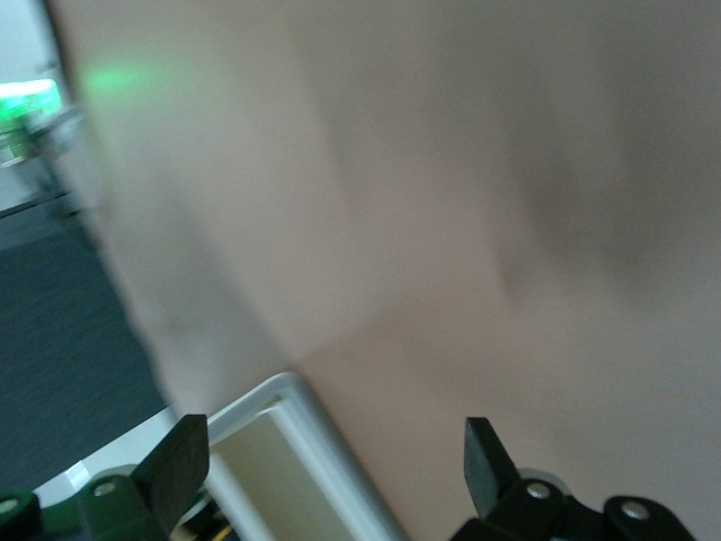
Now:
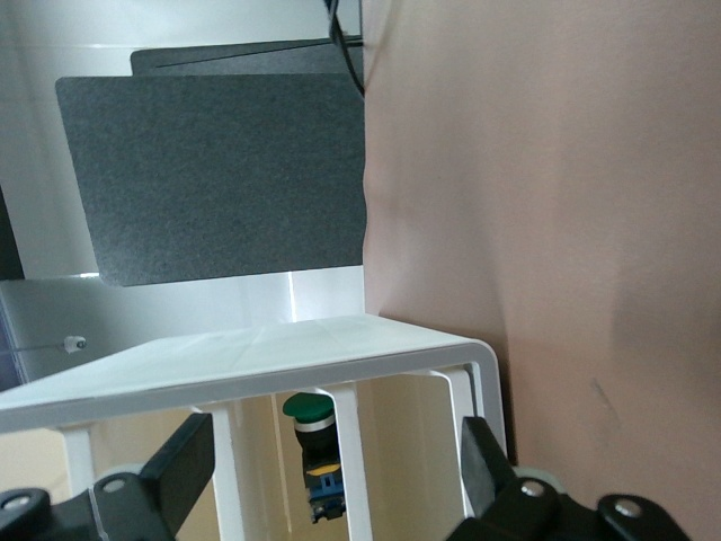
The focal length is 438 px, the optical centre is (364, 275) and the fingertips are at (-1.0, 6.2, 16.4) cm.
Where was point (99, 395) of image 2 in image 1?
out of view
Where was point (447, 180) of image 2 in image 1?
[211, 287]
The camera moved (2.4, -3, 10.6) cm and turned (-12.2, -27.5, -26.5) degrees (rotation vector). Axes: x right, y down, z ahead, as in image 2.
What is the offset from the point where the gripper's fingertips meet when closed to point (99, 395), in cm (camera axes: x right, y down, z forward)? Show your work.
Match in image 1: out of view, so can't triangulate
Depth by eye ≈ 21.2 cm
Right of the camera = (x − centre x) × depth ÷ focal length = (99 − 364) × 21.2 ÷ 438 = -12.8 cm
Down from the camera = (y − centre y) × depth ÷ focal length = (395 − 275) × 21.2 ÷ 438 = 5.8 cm
Offset = (right, down, depth) − fingertips = (-12.8, 5.8, 21.2) − (-1.0, 6.2, 16.4) = (-11.8, -0.4, 4.8) cm
Between the fingers? no
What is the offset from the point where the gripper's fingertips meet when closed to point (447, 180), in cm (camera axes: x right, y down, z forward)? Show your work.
Match in image 1: (211, 287)
Lens distortion: small
Without the rotation = (211, 287) rotated by (12.2, 27.5, 26.5) degrees = (452, 175)
Disparity in x = 452 − 447 = 5 px, too small to triangulate
Depth by eye ≈ 31.2 cm
Right of the camera = (x − centre x) × depth ÷ focal length = (447 − 364) × 31.2 ÷ 438 = 5.9 cm
Down from the camera = (y − centre y) × depth ÷ focal length = (180 − 275) × 31.2 ÷ 438 = -6.8 cm
Offset = (right, down, depth) − fingertips = (5.9, -6.8, 31.2) − (-1.0, 6.2, 16.4) = (6.9, -13.0, 14.8) cm
Between the fingers? no
